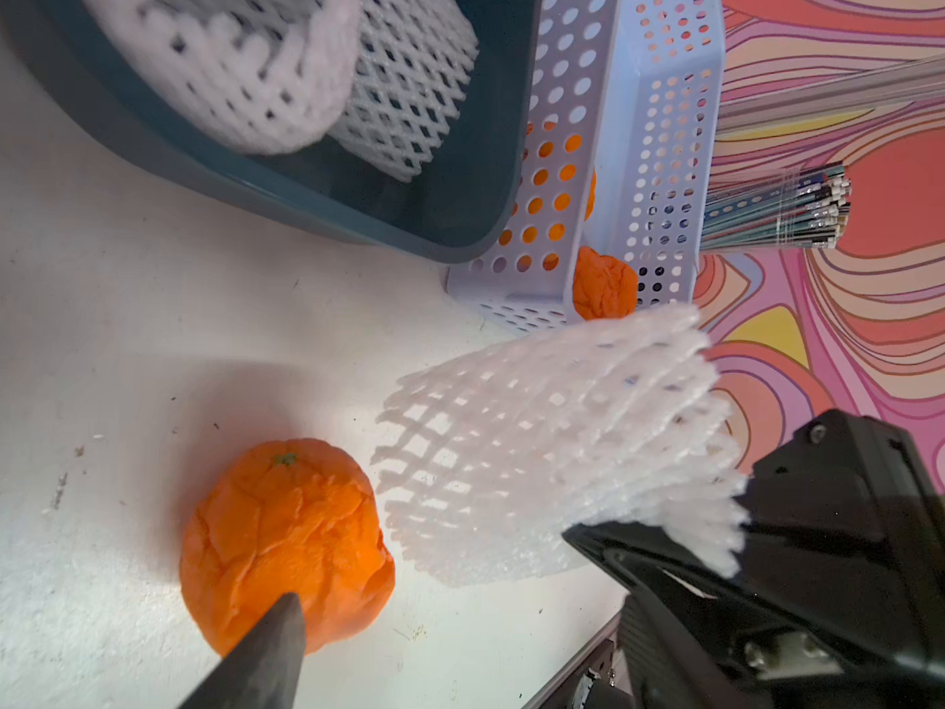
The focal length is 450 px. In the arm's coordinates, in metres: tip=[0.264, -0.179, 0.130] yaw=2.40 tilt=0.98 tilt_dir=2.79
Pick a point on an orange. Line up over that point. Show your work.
Orange: at (284, 532)
Going straight down, the gripper lands at: (265, 518)
Offset right in the picture ≈ 0.003 m
Offset up in the picture ≈ -0.004 m
Picture right, in the arm's axes = (cos(yaw), sin(yaw)) = (cos(2.40), sin(2.40)) = (-0.737, 0.675)
Picture up, in the arm's axes = (-sin(yaw), cos(yaw)) = (-0.675, -0.737)
Move = offset right × picture right + offset up × picture up = 0.003 × (-0.737, 0.675) + (-0.004) × (-0.675, -0.737) = (0.000, 0.005) m
New position = tip + move = (0.264, -0.179) + (0.000, 0.005) = (0.264, -0.174) m
Distance to move = √(0.000² + 0.005²) = 0.005 m
Lined up before moving (within 0.02 m)? 0.005 < 0.02, so yes
